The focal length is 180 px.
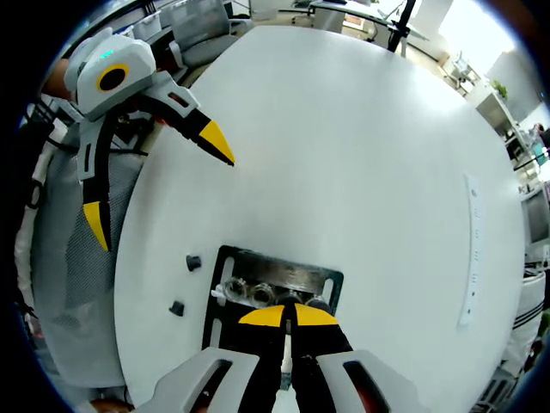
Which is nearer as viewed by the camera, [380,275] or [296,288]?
[296,288]

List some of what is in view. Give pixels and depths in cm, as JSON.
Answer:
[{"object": "others", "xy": [247, 293], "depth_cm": 13.9}]

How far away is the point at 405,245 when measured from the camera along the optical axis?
0.197 m

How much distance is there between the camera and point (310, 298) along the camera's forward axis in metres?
0.139

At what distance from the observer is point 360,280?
0.620ft

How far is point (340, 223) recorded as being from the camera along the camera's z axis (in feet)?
0.666

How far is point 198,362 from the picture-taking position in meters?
0.045

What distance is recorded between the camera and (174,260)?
0.191 m

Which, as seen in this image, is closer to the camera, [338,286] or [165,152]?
[338,286]

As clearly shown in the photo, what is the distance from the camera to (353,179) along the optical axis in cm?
21.5

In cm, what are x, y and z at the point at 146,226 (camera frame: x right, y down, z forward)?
(-18.7, 1.2, 19.9)

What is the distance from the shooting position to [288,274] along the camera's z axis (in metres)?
0.149

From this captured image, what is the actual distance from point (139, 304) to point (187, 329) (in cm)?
8.5

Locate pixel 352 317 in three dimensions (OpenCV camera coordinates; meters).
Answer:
(0.082, 0.117, 0.179)

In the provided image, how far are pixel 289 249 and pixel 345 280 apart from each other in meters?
0.074

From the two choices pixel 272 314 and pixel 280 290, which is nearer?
pixel 272 314

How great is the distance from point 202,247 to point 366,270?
19.3cm

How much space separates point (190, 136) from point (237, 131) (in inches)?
3.81
